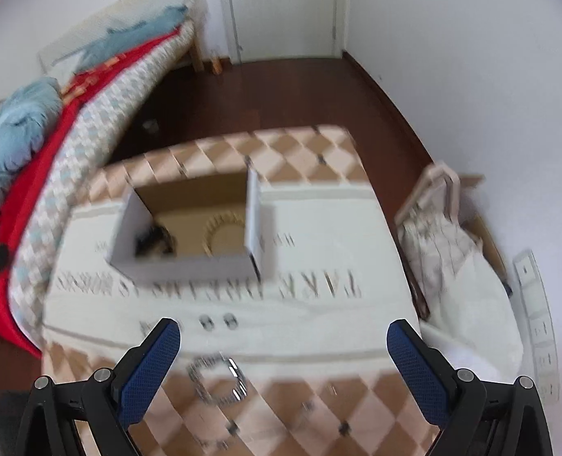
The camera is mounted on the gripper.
### How far away from the viewer does point column 380, row 106 sit (millimeters)?
1329 mm

### Find the open box. Give the pixel, then the depth in millimeters.
column 187, row 266, 254 mm

### Along the viewing direction, how far away is point column 255, row 380 (millimeters)?
233 mm

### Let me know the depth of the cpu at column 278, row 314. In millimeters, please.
Can't see any cpu

